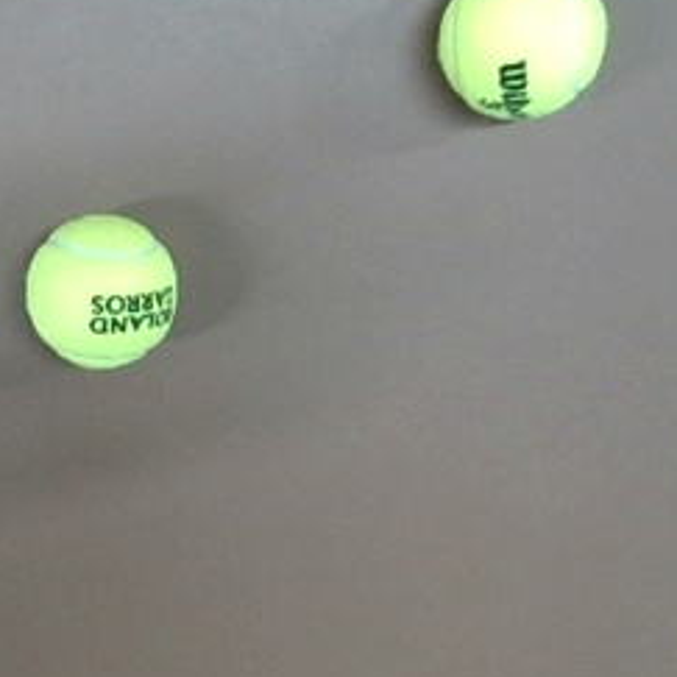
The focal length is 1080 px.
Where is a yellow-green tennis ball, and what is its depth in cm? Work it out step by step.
Position in the image: (522, 32)
Edges: (438, 37), (605, 37)
Apparent span = 605 - 438 = 167 px
Real span: about 6.7 cm
Depth = focal length * real span / apparent span = 1080 * 6.7 / 167 = 43.3 cm
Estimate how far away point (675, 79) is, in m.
0.495
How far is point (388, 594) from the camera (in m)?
0.573
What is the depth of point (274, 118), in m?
0.498
